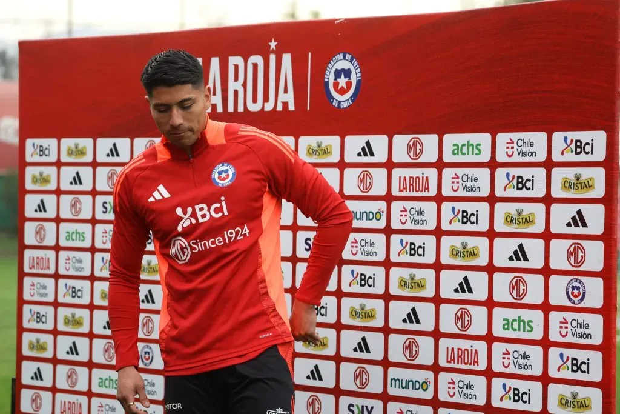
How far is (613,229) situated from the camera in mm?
5711

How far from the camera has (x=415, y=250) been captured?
639 cm

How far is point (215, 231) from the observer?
14.3 feet

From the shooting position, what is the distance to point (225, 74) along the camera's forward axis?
23.7 ft

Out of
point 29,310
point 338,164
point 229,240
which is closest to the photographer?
point 229,240

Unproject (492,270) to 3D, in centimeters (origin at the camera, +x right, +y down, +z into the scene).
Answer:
(74, 26, 611)

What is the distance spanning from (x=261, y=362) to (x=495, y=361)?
2014 mm

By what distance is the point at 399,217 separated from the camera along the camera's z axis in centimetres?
646

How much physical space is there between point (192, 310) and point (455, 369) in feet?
7.08

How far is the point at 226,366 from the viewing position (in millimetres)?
4305

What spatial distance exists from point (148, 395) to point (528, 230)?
2.46 m

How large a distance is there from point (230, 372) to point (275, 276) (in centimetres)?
37

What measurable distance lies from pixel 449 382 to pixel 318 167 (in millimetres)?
1180

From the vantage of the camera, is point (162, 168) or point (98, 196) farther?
point (98, 196)

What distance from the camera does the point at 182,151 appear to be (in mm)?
4566

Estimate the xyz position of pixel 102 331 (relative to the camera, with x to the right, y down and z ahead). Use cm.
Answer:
(-108, 65, 777)

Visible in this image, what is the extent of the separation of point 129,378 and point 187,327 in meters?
0.31

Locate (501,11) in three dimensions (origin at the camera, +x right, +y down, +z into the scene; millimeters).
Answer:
(772, -790, 6051)

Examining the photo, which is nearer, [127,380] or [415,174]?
[127,380]

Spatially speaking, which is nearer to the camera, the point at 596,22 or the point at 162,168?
the point at 162,168

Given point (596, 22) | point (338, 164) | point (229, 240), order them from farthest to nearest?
point (338, 164) → point (596, 22) → point (229, 240)

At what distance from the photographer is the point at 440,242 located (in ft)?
20.7

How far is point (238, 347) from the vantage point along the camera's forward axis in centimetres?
432
